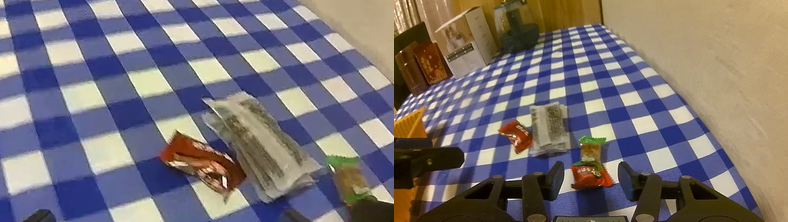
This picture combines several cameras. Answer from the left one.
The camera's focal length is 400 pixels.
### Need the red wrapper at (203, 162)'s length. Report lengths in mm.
around 54 mm

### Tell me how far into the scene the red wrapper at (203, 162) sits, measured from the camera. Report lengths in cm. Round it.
around 25 cm

